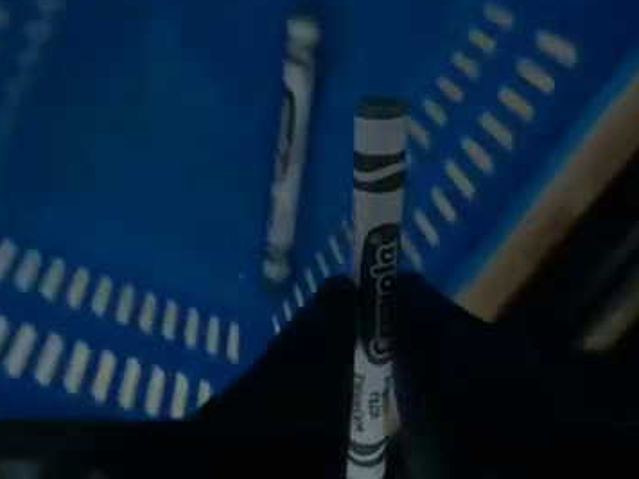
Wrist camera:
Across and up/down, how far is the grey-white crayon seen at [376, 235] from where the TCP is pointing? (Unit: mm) left 2 and up 16
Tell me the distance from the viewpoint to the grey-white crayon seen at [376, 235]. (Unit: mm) 102
